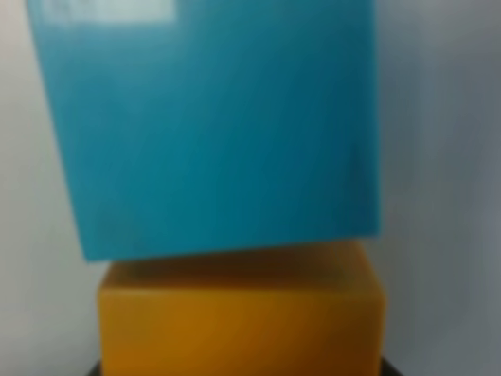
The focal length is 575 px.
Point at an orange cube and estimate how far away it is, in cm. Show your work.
Pixel: (239, 350)
Edge pixels: (101, 347), (381, 347)
Span in pixels = 381 - 101 = 280 px
Actual span ≈ 3.9 cm
Depth = focal length × actual span / span in pixels = 575 × 3.9 / 280 = 8.0 cm
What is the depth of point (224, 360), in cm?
8.1
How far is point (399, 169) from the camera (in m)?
0.11
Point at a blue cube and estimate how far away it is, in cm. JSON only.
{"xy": [210, 124], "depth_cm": 7.2}
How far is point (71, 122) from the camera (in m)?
0.07
